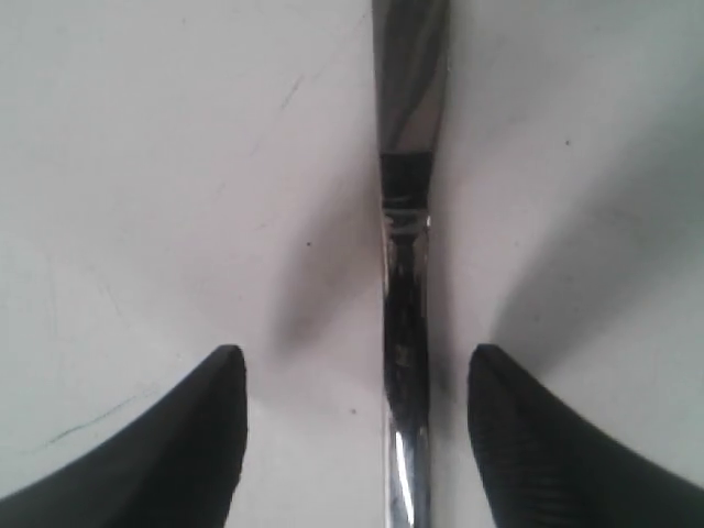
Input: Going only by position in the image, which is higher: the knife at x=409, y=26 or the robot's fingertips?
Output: the knife at x=409, y=26
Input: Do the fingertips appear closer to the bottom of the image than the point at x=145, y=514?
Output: no
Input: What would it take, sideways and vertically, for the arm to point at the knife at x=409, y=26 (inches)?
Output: 0.4 inches right, 2.9 inches up
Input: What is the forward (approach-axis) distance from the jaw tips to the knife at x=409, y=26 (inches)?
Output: around 1.1 inches
